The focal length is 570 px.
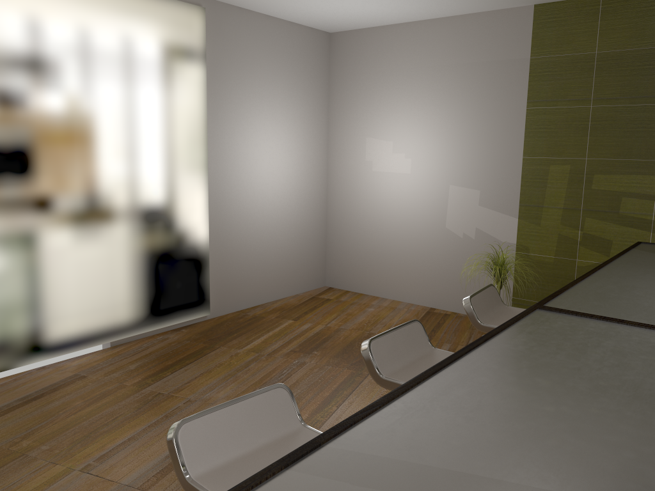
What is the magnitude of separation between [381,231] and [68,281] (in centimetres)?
308

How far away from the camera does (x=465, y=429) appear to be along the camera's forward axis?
32.3 inches

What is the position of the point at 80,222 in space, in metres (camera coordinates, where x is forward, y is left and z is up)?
(4.03, 1.76, 0.17)

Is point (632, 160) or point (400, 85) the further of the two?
point (400, 85)

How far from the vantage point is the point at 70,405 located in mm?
3367

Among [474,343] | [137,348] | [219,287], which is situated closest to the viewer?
[474,343]

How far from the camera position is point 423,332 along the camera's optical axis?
2305 millimetres

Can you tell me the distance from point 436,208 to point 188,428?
4.38 meters

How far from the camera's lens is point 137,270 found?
4.45m

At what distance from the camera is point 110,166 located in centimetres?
417

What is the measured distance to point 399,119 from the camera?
5.62 m

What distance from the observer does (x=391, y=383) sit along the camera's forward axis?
6.47ft

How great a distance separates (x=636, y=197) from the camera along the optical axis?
14.5 ft

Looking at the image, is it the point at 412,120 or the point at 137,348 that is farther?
the point at 412,120

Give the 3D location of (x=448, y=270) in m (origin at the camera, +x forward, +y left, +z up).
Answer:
(5.48, -1.17, -0.24)

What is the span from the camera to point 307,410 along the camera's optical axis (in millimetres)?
3360

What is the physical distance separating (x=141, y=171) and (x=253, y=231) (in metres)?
1.37

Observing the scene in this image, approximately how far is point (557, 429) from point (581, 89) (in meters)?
4.39

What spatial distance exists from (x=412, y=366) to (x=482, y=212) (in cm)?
337

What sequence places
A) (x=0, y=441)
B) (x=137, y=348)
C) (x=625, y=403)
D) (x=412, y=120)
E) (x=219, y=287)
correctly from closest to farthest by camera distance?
(x=625, y=403)
(x=0, y=441)
(x=137, y=348)
(x=219, y=287)
(x=412, y=120)

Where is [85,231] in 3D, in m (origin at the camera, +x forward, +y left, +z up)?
(4.07, 1.74, 0.10)

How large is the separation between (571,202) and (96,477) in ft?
13.1

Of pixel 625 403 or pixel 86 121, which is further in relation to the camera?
pixel 86 121
